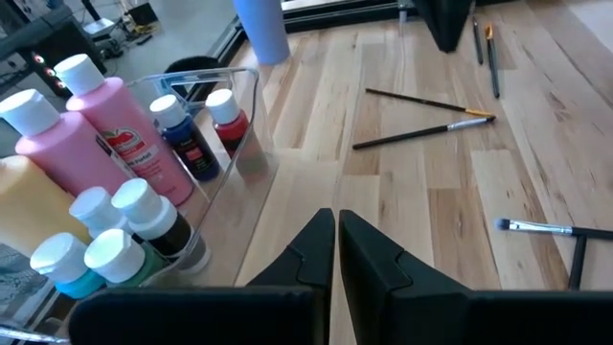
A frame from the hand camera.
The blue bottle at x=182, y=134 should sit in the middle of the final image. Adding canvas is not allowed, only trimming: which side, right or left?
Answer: right
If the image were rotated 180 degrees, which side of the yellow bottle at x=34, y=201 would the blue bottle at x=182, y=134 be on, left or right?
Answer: left
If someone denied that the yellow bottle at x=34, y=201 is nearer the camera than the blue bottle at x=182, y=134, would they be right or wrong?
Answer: wrong
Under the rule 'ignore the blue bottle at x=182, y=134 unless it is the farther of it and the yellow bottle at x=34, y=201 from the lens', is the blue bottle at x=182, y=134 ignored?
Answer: no
